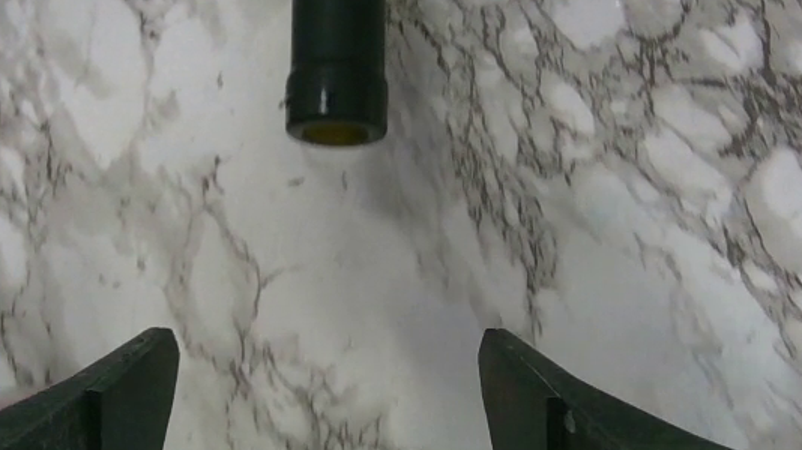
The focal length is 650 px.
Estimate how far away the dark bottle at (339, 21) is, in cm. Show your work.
Real size ≈ 2.6 cm
Edges: (293, 21), (383, 21)
Size in the image = 383 - 293 = 90 px
Distance = focal length · real size / size in the image = 650 · 2.6 / 90 = 18.8 cm
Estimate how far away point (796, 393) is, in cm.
18.9
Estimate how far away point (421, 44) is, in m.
0.237
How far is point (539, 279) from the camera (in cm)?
21.5
